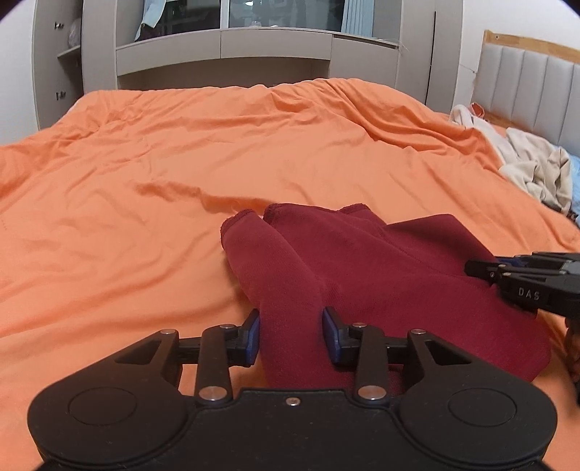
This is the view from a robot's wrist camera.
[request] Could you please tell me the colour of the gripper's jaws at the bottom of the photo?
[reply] Black
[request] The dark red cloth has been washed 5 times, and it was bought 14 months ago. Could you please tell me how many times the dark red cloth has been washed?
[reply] The dark red cloth has been washed 5 times.
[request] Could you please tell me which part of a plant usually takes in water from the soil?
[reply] The roots usually take in water from the soil.
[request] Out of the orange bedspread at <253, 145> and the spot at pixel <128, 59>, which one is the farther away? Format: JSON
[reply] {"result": "spot at pixel <128, 59>"}
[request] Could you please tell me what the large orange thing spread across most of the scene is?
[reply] It is a bedspread or sheet covering a bed.
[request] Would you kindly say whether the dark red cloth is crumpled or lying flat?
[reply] Crumpled and bunched up
